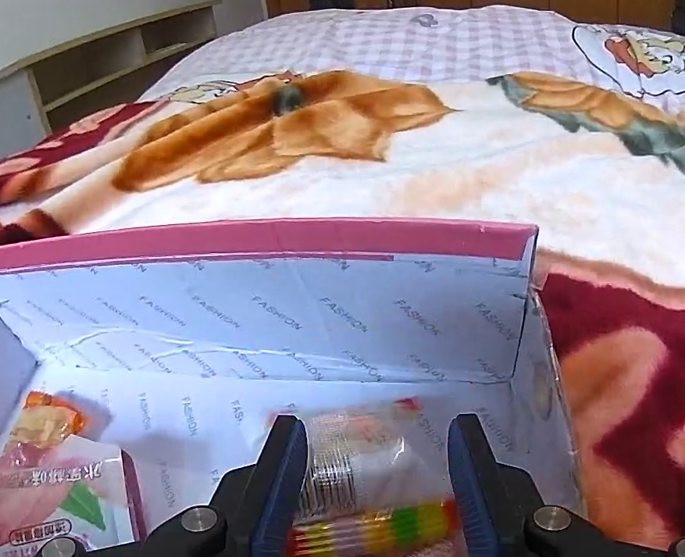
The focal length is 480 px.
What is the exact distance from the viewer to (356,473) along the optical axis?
11.5 cm

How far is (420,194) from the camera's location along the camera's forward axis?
35.0 cm

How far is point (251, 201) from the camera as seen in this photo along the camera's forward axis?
383 mm

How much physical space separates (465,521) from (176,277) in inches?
5.31

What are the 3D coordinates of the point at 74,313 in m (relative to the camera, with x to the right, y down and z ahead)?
(-0.131, 0.015, 0.208)

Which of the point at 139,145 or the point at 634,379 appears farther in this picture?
the point at 139,145

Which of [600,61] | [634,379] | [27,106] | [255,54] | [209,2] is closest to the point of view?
[634,379]

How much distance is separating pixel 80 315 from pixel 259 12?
3378mm

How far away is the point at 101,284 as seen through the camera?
0.618 ft

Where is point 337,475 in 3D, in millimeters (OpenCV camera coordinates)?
(-2, 50, 115)

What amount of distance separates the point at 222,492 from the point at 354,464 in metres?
0.04

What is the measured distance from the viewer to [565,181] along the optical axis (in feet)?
1.11

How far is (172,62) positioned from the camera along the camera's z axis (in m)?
1.73

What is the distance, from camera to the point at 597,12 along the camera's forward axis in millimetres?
2038

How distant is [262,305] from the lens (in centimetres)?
17.9

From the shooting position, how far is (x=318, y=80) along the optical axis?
58.8cm

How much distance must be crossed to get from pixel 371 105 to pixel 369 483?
0.47 m

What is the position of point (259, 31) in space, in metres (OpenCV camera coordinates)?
(-0.191, -0.547, 0.958)

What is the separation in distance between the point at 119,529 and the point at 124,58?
1751 mm

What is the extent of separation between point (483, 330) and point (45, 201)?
0.41 m

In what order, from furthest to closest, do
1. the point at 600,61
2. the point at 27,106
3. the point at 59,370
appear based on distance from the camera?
the point at 27,106
the point at 600,61
the point at 59,370

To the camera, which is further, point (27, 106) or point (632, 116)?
point (27, 106)

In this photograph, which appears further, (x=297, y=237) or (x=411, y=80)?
(x=411, y=80)
